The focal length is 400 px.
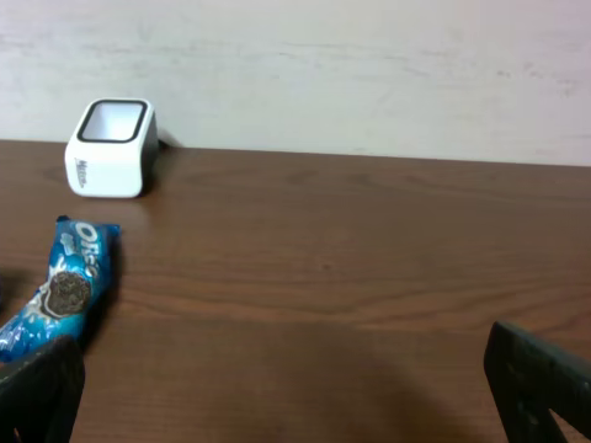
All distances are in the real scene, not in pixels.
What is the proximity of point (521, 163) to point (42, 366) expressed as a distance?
66.8 centimetres

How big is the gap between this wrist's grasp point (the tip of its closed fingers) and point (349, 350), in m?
0.22

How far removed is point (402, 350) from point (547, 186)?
38.7cm

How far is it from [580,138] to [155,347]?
630 millimetres

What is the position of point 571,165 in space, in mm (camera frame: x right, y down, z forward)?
(412, -84, 612)

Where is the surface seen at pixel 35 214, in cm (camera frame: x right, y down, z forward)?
(-28.9, -0.7, 42.6)

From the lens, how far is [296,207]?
46.9cm

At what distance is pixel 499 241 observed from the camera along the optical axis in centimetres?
43.2

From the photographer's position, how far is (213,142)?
1.951 ft

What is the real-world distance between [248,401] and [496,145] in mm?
520

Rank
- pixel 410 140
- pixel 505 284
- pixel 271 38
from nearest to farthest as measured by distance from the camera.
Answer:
pixel 505 284
pixel 271 38
pixel 410 140

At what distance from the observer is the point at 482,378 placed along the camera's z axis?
28.6cm

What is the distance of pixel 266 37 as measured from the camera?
51.6 centimetres

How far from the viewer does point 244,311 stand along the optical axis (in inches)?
12.78

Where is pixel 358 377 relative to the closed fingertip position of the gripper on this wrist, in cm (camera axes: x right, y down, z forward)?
(4.9, 7.4, 18.5)

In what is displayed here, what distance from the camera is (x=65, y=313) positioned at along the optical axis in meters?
0.27

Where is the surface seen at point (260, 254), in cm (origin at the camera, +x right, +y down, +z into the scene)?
(-3.5, 3.2, 39.1)

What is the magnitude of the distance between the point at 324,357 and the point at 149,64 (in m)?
0.45

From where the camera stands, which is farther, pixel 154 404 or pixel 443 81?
pixel 443 81

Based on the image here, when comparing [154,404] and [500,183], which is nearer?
[154,404]

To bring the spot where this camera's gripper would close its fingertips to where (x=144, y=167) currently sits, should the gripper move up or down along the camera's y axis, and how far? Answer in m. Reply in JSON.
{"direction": "up", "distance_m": 0.099}

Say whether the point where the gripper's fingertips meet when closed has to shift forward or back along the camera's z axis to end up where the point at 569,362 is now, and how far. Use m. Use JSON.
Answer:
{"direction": "back", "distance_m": 0.020}

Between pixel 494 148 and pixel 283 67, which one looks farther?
pixel 494 148

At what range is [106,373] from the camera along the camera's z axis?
0.27 meters

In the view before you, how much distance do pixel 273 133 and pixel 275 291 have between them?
305 mm

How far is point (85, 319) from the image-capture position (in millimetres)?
281

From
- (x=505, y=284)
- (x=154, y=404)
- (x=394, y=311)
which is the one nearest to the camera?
(x=154, y=404)
